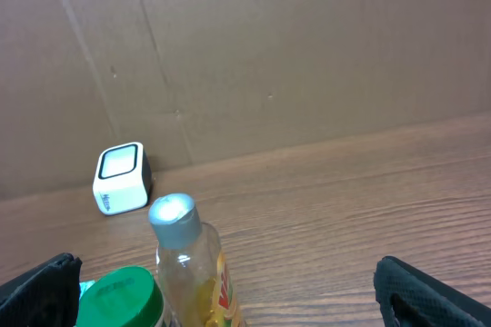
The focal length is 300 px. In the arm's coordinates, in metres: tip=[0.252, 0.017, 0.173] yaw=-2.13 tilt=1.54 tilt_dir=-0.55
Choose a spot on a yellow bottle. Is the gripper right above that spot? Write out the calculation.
Yellow bottle: pixel (192, 266)
Going straight down, the gripper lands: below the image
Error right in the image ≈ -0.044 m
Error up in the image ≈ 0.073 m
Image right, in the arm's axes = (cos(yaw), sin(yaw)) = (cos(-2.13), sin(-2.13)) = (-0.531, -0.848)
Image up, in the arm's axes = (-sin(yaw), cos(yaw)) = (0.848, -0.531)
Move = error right × image right + error up × image up = -0.044 × (-0.531, -0.848) + 0.073 × (0.848, -0.531) = (0.085, -0.001) m
New position = tip + move = (0.252, 0.017) + (0.085, -0.001) = (0.337, 0.016) m
Length of the move = √(0.085² + (-0.001)²) = 0.085 m
Lined up (within 0.02 m)? 0.085 ≥ 0.02, so no
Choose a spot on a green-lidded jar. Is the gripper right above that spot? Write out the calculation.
Green-lidded jar: pixel (121, 302)
Going straight down, the gripper lands: below the image
Error right in the image ≈ -0.117 m
Error up in the image ≈ 0.089 m
Image right, in the arm's axes = (cos(yaw), sin(yaw)) = (cos(-2.13), sin(-2.13)) = (-0.531, -0.848)
Image up, in the arm's axes = (-sin(yaw), cos(yaw)) = (0.848, -0.531)
Move = error right × image right + error up × image up = -0.117 × (-0.531, -0.848) + 0.089 × (0.848, -0.531) = (0.138, 0.052) m
New position = tip + move = (0.252, 0.017) + (0.138, 0.052) = (0.390, 0.069) m
Length of the move = √(0.138² + 0.052²) = 0.147 m
Lined up (within 0.02 m)? 0.147 ≥ 0.02, so no
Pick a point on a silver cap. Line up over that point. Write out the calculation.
Silver cap: pixel (174, 216)
Going straight down, the gripper lands: below the image
Error right in the image ≈ -0.046 m
Error up in the image ≈ 0.079 m
Image right, in the arm's axes = (cos(yaw), sin(yaw)) = (cos(-2.13), sin(-2.13)) = (-0.531, -0.848)
Image up, in the arm's axes = (-sin(yaw), cos(yaw)) = (0.848, -0.531)
Move = error right × image right + error up × image up = -0.046 × (-0.531, -0.848) + 0.079 × (0.848, -0.531) = (0.091, -0.003) m
New position = tip + move = (0.252, 0.017) + (0.091, -0.003) = (0.343, 0.014) m
Length of the move = √(0.091² + (-0.003)²) = 0.091 m
Already lined up (within 0.02 m)? 0.091 ≥ 0.02, so no
